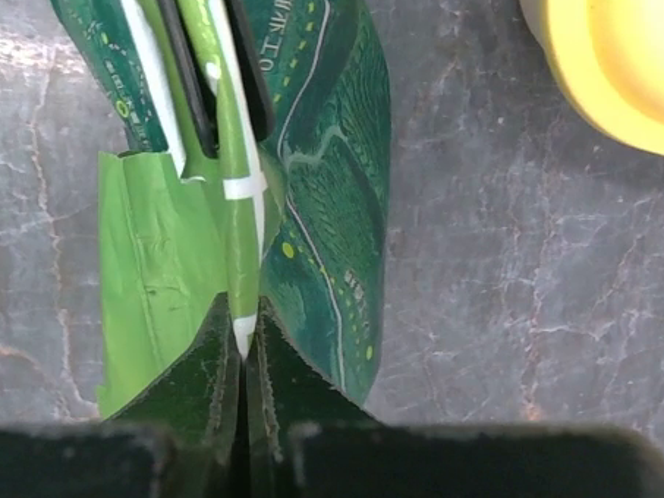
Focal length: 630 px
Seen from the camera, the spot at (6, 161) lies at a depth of 11.0 in.
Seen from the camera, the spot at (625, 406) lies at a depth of 16.6 in.
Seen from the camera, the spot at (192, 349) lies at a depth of 4.2 in.
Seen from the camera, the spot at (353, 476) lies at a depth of 1.3 in.
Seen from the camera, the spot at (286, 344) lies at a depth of 4.3 in.
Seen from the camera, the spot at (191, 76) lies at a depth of 3.9 in.
